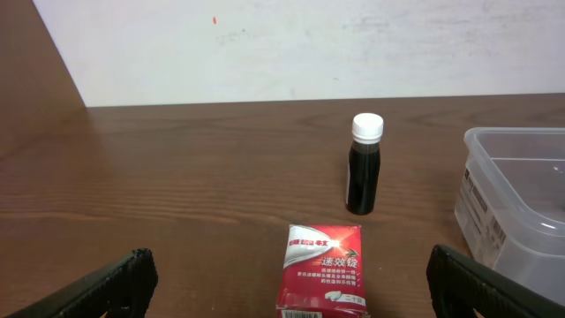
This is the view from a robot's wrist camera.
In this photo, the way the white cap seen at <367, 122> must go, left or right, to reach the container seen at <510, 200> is right.
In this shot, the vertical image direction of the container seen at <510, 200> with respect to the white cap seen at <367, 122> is down.
